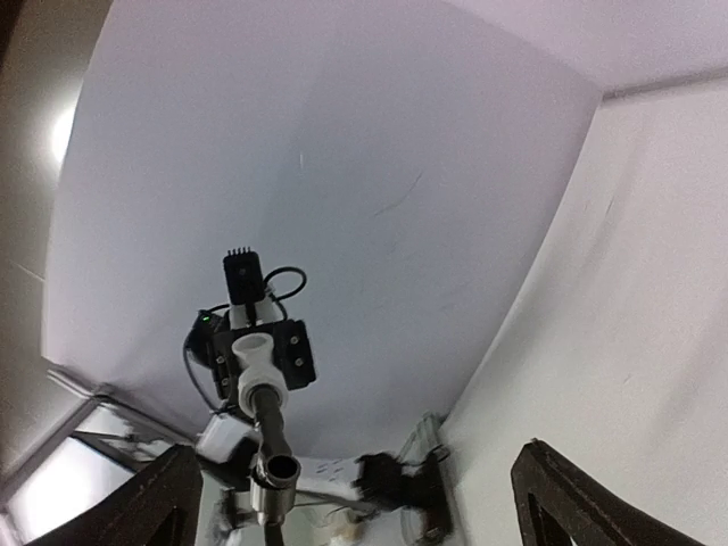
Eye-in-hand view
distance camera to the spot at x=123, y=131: 65.2 cm
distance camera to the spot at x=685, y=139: 32.6 cm
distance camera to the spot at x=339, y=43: 59.2 cm
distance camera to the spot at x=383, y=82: 60.7 cm
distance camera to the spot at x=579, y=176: 57.5 cm
